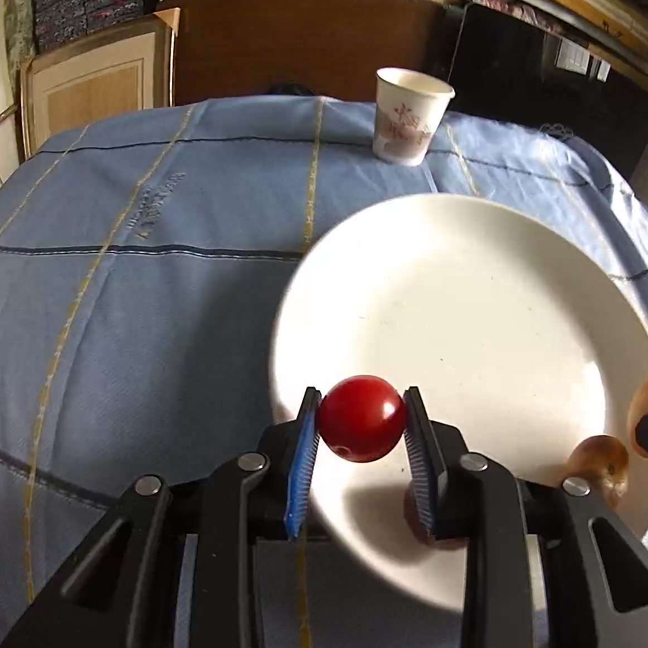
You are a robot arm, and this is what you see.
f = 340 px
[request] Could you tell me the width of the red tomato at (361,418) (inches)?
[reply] 1.1 in
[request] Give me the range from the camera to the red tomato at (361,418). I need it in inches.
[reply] 4.1 in
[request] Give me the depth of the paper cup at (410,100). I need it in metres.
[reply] 0.253 m
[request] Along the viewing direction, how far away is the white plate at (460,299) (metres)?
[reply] 0.216 m
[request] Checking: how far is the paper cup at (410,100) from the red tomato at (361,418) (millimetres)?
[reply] 266 mm
